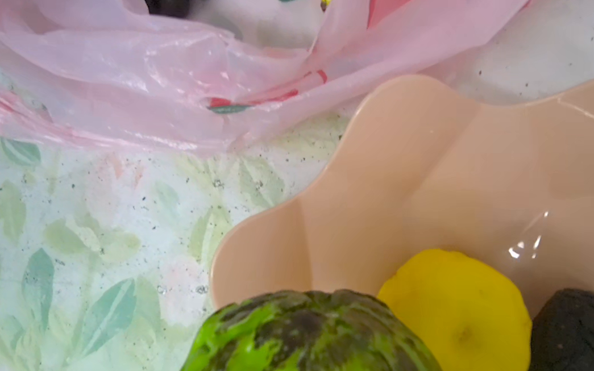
pixel <73, 59> distance to camera - 0.194 metres
shallower of pixel <319, 64> and pixel <137, 361> - pixel <319, 64>
pixel <563, 229> range from camera - 0.177 metres
estimated depth of pixel <173, 11> - 0.253 metres
lens-to-pixel <88, 271> distance - 0.244 metres
pixel <3, 238> camera depth - 0.260 metres
pixel <563, 229>–pixel <73, 59> distance - 0.244 metres
true distance pixel <88, 271> to pixel <319, 64> - 0.185 metres
